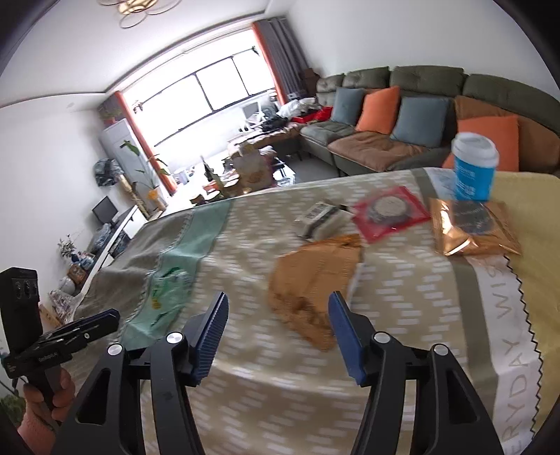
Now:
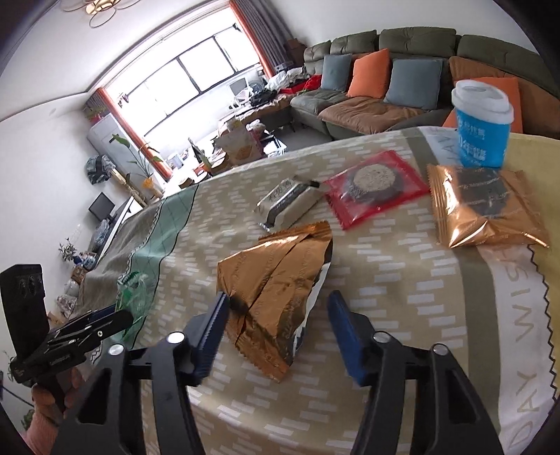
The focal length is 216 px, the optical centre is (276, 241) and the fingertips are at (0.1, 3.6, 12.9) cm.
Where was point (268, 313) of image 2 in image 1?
[321, 298]
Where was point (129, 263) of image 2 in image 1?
[158, 261]
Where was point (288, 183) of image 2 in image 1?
[323, 206]
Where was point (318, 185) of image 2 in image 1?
[346, 209]
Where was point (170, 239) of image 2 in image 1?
[206, 243]
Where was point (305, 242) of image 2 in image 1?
[343, 247]
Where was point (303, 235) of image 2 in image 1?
[340, 243]
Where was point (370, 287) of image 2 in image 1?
[390, 280]
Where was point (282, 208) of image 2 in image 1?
[318, 224]
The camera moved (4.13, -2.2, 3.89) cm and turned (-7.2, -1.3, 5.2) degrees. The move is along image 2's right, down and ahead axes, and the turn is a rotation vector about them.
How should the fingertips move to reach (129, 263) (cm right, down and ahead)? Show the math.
Match in image 1: (158, 261)
Lens distortion: too large to triangulate
Depth ≈ 25.2 cm
Right of the camera ≈ -20.7 cm
Down from the camera ≈ 3.1 cm
Offset = (right, down, depth) - fingertips = (-20.7, 3.1, 25.2) - (0.1, 3.6, 12.9) = (-20.8, -0.5, 12.3) cm
Between the fingers? no
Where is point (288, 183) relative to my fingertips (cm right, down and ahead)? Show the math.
Match in image 1: (323, 206)
Lens distortion: small
Without the rotation = (323, 206) rotated by (7.2, 1.3, -5.2) degrees = (325, 173)
Shift in x = 325 - 288 = 37 px
Pixels from centre = 325 - 276 = 49 px
Depth = (focal length * move right - pixels from centre * move ahead) / shift = (216 * 4.13 - 49 * 3.89) / 37 = (892.08 - 190.61) / 37 = 701.47 / 37 = 19.0 cm
Right of the camera = (x - centre x) * depth / focal length = (288 - 276) * 19.0 / 216 = 1.1 cm
Down from the camera = (y - centre y) * depth / focal length = (183 - 241) * 19.0 / 216 = -5.1 cm
Offset = (right, down, depth) - fingertips = (1.1, -5.1, 19.0) - (0.1, 3.6, 12.9) = (1.0, -8.7, 6.1) cm
Between the fingers? no
